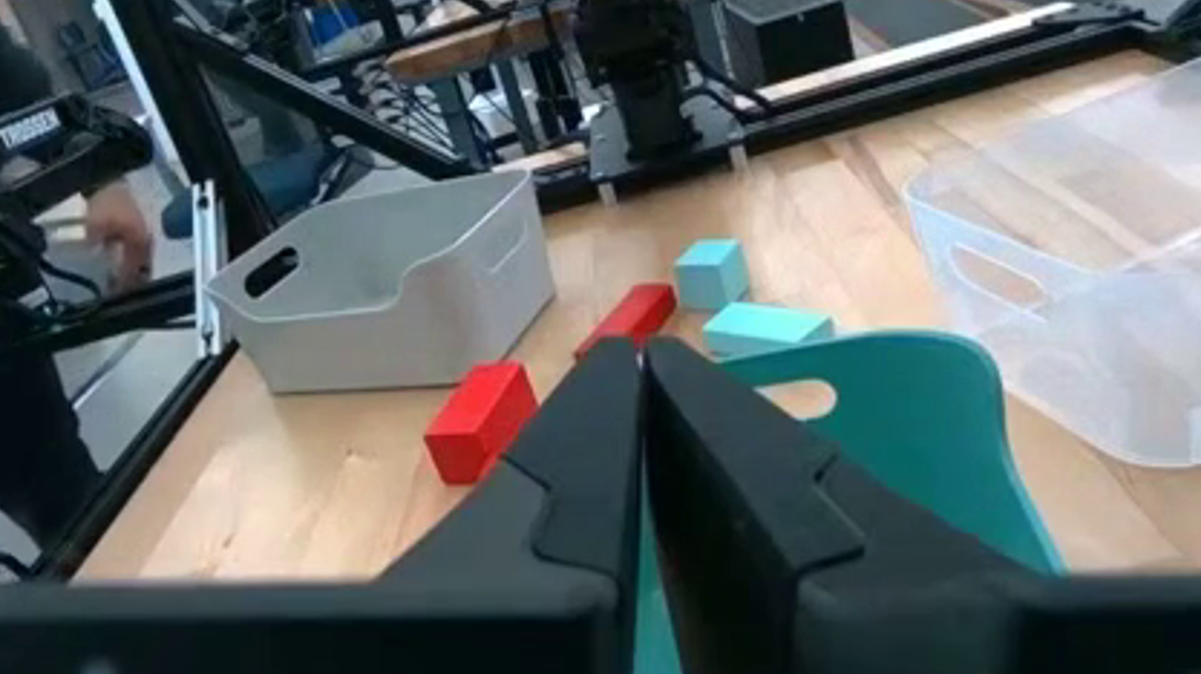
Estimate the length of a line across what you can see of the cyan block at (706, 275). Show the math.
True span ≈ 4.0 cm
Endpoints: (675, 275), (747, 275)
Span in the image = 747 - 675 = 72 px
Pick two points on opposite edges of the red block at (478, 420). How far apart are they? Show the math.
True span ≈ 6.5 cm
Endpoints: (437, 474), (520, 367)
Span in the image = √((520 - 437)² + (474 - 367)²) = 135 px
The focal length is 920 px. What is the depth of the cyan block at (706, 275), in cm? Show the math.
Distance from the camera = focal length · true span / span in the image = 920 · 4.0 / 72 = 51.1 cm
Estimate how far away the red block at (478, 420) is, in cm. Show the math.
Distance from the camera = focal length · true span / span in the image = 920 · 6.5 / 135 = 44.3 cm
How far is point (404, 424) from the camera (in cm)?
49.9
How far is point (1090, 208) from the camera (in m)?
0.491
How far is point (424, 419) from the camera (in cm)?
50.0
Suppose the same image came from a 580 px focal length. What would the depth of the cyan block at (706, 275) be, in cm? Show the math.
Distance from the camera = focal length · true span / span in the image = 580 · 4.0 / 72 = 32.2 cm
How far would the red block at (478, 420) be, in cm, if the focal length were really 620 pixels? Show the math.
Distance from the camera = focal length · true span / span in the image = 620 · 6.5 / 135 = 29.9 cm
